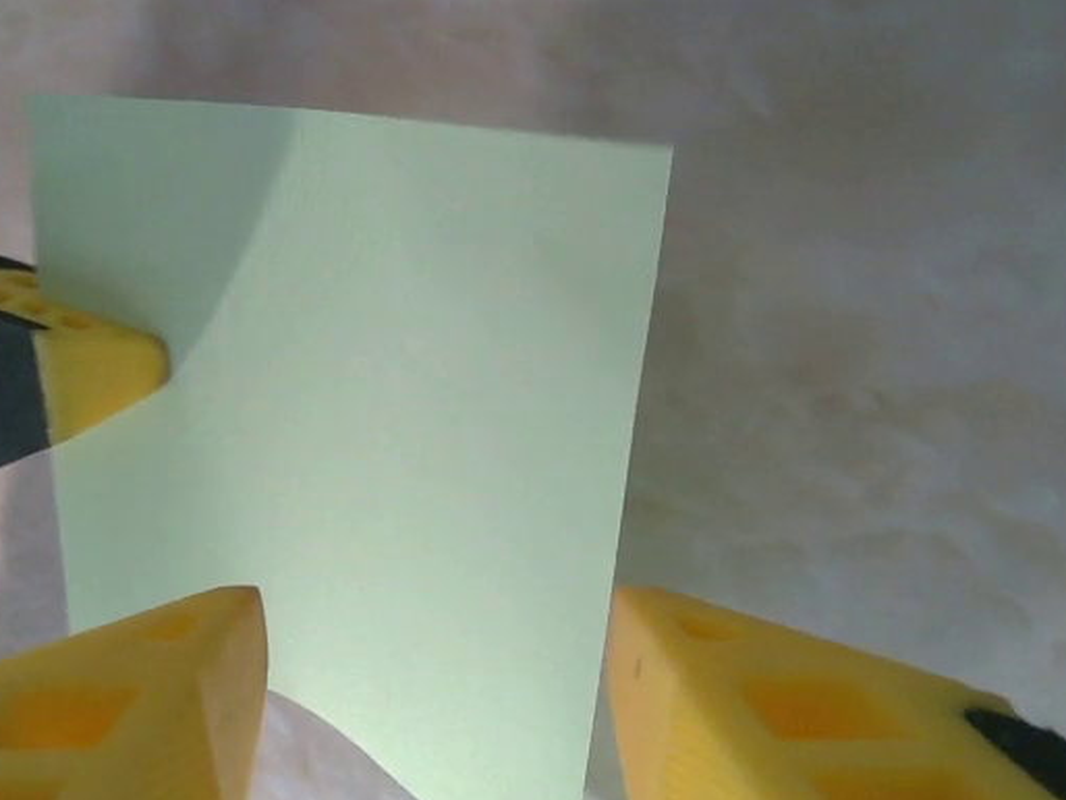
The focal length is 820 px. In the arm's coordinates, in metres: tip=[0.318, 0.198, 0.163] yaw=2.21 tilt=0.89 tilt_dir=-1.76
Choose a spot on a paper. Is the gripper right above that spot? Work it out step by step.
Paper: pixel (399, 305)
Where the gripper would land: (808, 527)
Gap right in the picture: about -0.075 m
Gap up in the picture: about 0.057 m
Picture right, in the arm's axes = (cos(yaw), sin(yaw)) = (cos(2.21), sin(2.21)) = (-0.597, 0.803)
Picture up, in the arm's axes = (-sin(yaw), cos(yaw)) = (-0.803, -0.597)
Move = gap right * picture right + gap up * picture up = -0.075 * (-0.597, 0.803) + 0.057 * (-0.803, -0.597) = (-0.001, -0.094) m
New position = tip + move = (0.318, 0.198) + (-0.001, -0.094) = (0.317, 0.104) m
Length of the move = sqrt((-0.001)^2 + (-0.094)^2) = 0.094 m
Lined up (within 0.02 m)? 0.094 >= 0.02, so no
